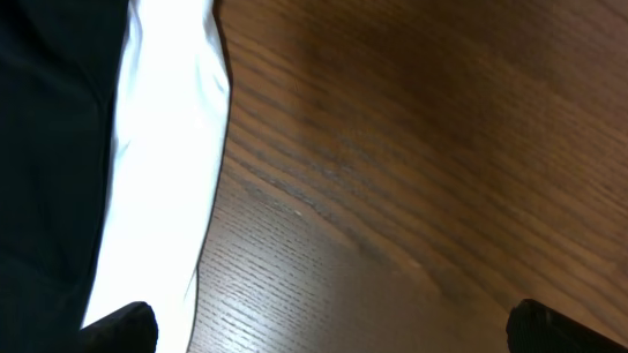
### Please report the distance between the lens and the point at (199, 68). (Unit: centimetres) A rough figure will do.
Roughly 21 centimetres.

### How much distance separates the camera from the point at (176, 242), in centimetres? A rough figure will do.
The depth is 23 centimetres.

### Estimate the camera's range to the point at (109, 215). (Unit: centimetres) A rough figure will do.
Roughly 22 centimetres from the viewpoint.

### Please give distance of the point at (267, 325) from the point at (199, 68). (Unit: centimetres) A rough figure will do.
The distance is about 16 centimetres.

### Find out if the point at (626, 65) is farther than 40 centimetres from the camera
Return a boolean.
False

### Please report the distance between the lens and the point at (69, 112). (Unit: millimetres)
211 millimetres from the camera.

